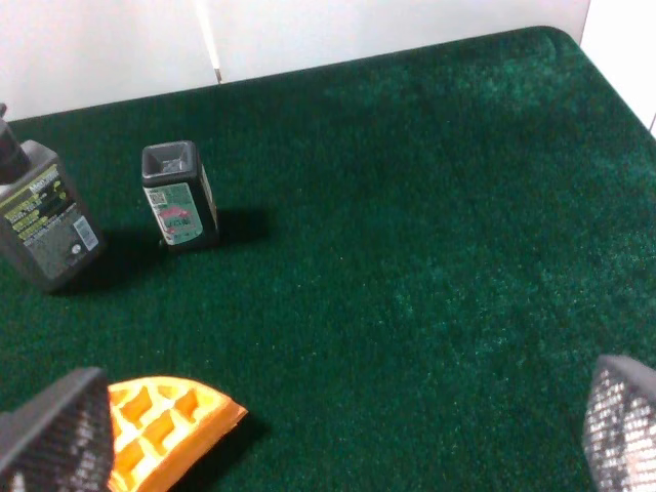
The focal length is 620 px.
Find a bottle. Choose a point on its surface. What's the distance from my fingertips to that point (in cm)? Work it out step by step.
Where the fingertips would meet: at (349, 407), depth ~ 12.0 cm
Bottle: at (174, 178), depth ~ 45.9 cm
Forward = object depth - fingertip depth = 45.9 - 12.0 = 33.9 cm
Right of the fingertips ~ -11.6 cm
Down from the fingertips ~ -8.3 cm
Distance = sqrt(forward**2 + right**2 + down**2) = sqrt(33.9**2 + (-11.6)**2 + (-8.3)**2) = 36.8 cm
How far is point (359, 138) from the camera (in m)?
0.588
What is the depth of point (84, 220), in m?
0.490
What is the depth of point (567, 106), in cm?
58.9
